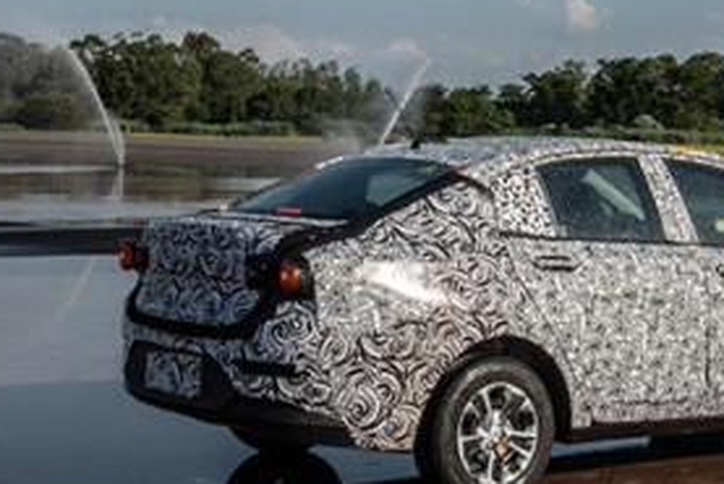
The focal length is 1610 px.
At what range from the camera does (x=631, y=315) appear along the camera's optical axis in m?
7.08

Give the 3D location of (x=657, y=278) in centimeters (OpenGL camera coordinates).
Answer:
(133, -17, -718)

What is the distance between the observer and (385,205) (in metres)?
6.88

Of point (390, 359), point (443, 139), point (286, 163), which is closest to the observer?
point (390, 359)

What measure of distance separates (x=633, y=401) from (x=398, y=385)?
1204 millimetres

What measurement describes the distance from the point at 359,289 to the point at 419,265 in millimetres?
295

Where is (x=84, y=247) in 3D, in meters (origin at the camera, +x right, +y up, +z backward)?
(-3.28, -0.05, -19.50)

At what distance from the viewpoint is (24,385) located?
9.85 m

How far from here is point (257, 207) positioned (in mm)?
7397

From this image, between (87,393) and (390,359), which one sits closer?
(390,359)

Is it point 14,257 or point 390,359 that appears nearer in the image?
point 390,359

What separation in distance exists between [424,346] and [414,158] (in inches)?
42.9

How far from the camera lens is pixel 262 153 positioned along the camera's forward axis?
226ft

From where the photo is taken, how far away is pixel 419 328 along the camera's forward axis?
6.60m

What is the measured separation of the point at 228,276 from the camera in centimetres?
673

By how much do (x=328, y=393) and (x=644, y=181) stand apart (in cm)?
199

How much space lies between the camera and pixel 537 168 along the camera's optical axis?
7.21 meters

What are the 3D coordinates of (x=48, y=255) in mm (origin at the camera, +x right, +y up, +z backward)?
(-3500, -136, -18410)

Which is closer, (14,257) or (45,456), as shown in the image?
(45,456)

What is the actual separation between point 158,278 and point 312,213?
0.75 metres

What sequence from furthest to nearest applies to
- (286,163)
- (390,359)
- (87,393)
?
(286,163) > (87,393) > (390,359)

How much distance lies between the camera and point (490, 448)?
6825 millimetres

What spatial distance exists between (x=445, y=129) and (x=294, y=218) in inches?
2865
